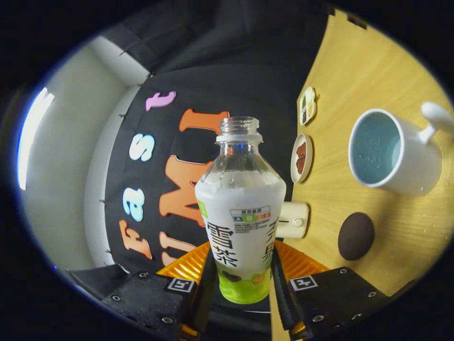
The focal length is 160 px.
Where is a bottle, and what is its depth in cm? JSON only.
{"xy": [240, 223], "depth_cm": 8.1}
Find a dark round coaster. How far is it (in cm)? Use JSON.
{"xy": [355, 236], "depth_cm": 19.0}
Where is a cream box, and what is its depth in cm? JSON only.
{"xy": [292, 220], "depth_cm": 41.5}
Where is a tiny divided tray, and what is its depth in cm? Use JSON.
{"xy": [307, 104], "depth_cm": 55.2}
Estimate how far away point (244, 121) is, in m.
0.086
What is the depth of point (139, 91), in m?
1.037
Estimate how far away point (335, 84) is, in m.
0.299
